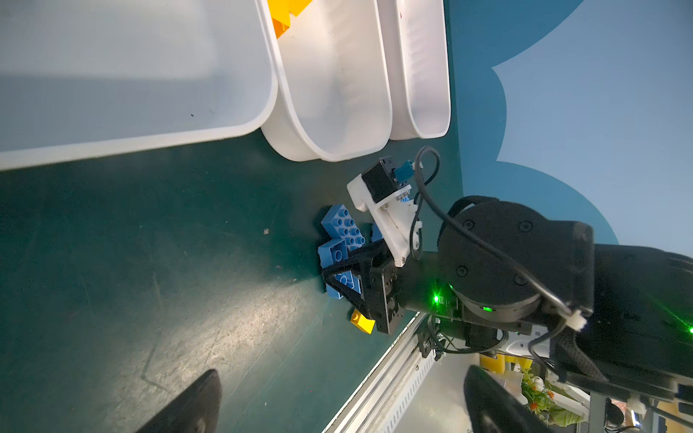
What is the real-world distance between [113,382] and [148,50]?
0.727 ft

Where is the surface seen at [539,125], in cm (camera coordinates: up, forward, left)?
(23.5, 56.4, -45.8)

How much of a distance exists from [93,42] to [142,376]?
21.6 centimetres

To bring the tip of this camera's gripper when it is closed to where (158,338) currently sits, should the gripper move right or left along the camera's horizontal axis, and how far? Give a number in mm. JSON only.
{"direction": "left", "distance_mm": 141}

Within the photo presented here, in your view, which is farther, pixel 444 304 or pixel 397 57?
pixel 397 57

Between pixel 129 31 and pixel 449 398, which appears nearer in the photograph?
pixel 129 31

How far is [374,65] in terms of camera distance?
0.934ft

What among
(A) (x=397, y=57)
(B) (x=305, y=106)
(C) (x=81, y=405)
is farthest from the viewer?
(A) (x=397, y=57)

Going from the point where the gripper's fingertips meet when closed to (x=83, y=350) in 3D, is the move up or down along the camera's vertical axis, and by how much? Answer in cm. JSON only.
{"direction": "down", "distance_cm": 2.0}

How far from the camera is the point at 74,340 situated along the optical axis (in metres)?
0.155

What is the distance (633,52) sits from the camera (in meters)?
0.454

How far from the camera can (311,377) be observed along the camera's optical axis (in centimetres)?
30.1

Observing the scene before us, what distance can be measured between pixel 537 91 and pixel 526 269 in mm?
618

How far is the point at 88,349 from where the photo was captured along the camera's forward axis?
0.160 meters

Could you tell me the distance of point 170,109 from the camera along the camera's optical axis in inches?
7.31

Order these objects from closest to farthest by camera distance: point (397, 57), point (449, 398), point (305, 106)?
point (305, 106) → point (397, 57) → point (449, 398)

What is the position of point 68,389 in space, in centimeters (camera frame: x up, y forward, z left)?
(-9.2, 15.4, 17.4)

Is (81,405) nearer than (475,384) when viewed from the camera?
No

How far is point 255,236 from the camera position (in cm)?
24.2

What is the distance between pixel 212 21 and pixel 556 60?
0.667 meters

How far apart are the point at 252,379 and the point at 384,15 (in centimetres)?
41.7

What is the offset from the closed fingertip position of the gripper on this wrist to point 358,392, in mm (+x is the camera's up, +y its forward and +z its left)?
(-174, 275, -25)

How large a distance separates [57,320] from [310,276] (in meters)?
0.201

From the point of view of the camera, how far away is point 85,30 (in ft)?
0.501

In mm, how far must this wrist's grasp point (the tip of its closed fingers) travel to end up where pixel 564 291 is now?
126

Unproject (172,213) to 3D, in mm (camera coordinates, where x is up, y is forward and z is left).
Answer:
(15, 191, 134)

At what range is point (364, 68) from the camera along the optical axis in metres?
0.292
